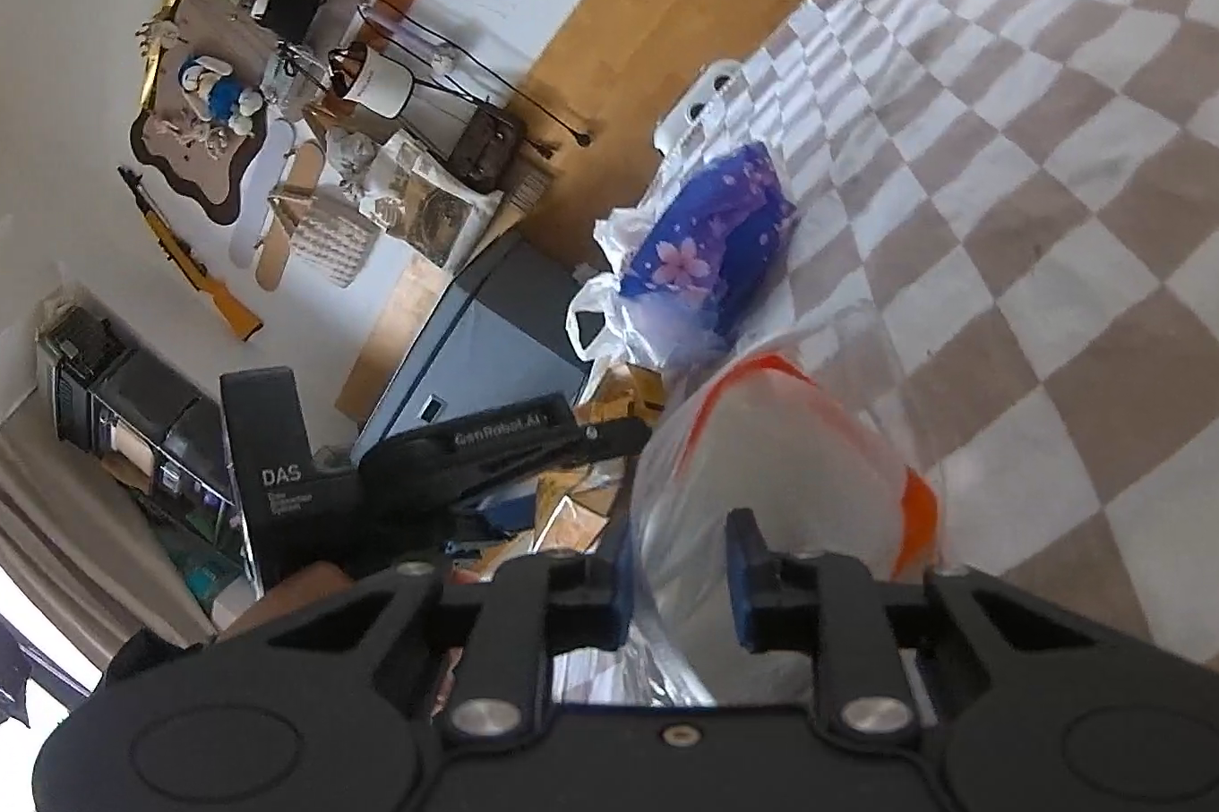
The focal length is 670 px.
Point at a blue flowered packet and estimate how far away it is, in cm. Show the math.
Position in the image: (709, 251)
Opposite edges: (668, 207), (771, 264)
Size in pixels = sqrt((771 - 668)**2 + (264 - 207)**2) = 118 px
Physical size ~ 5.5 cm
Distance from the camera = focal length * physical size / size in pixels = 670 * 5.5 / 118 = 31.2 cm
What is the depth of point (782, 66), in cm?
61.9
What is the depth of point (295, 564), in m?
0.213
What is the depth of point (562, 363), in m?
1.507
